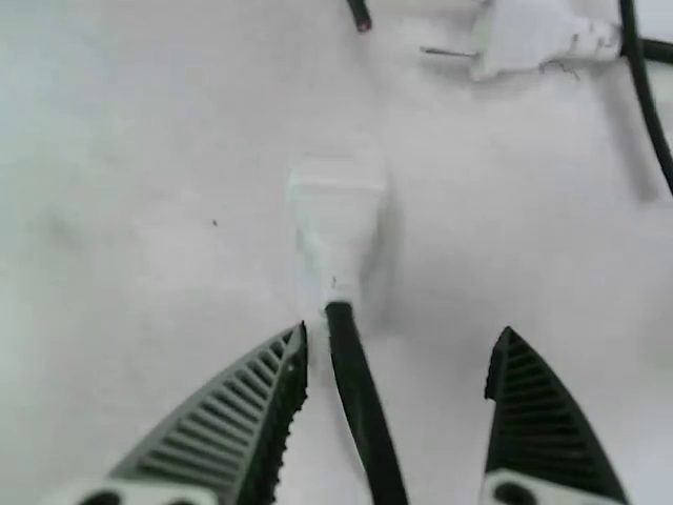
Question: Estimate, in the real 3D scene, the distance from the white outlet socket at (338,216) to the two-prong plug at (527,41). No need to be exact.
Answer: 0.08 meters

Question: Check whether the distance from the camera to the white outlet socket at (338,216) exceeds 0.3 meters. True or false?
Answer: False

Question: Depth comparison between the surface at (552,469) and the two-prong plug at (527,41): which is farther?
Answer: The two-prong plug at (527,41)

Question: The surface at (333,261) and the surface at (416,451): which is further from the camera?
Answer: The surface at (416,451)

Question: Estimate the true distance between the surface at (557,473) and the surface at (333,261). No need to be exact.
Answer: 0.08 meters

